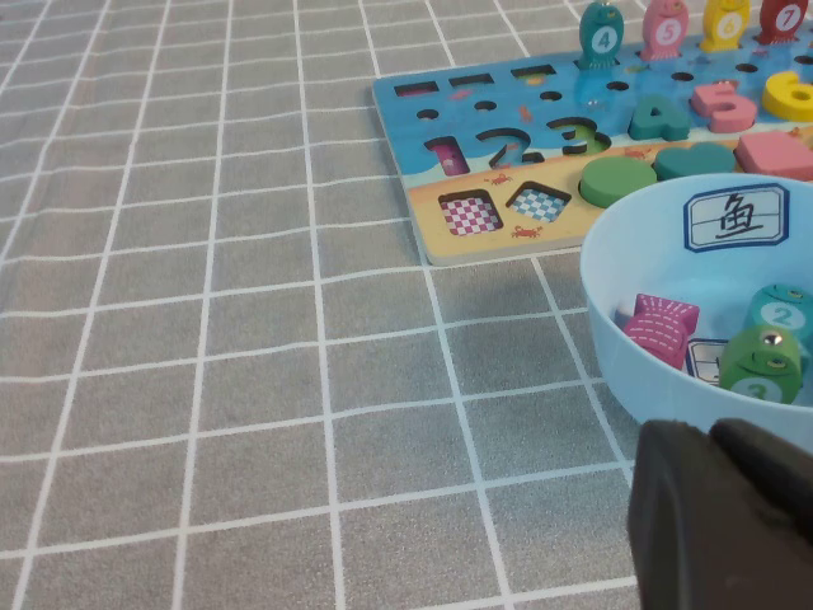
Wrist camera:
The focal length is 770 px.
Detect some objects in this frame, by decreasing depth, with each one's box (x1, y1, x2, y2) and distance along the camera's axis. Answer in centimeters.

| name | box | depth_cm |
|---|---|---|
| teal fish toy | [577, 1, 624, 70] | 44.7 |
| yellow number block | [762, 71, 813, 122] | 40.7 |
| green number block | [629, 94, 691, 141] | 40.6 |
| pink number block | [690, 83, 757, 133] | 40.4 |
| wooden puzzle board | [373, 27, 813, 266] | 40.4 |
| pink number block | [734, 131, 813, 180] | 36.5 |
| green round block | [579, 156, 657, 208] | 35.6 |
| light blue bowl | [581, 174, 813, 449] | 30.4 |
| pink number block | [624, 295, 700, 370] | 27.8 |
| green number block | [719, 324, 802, 404] | 23.6 |

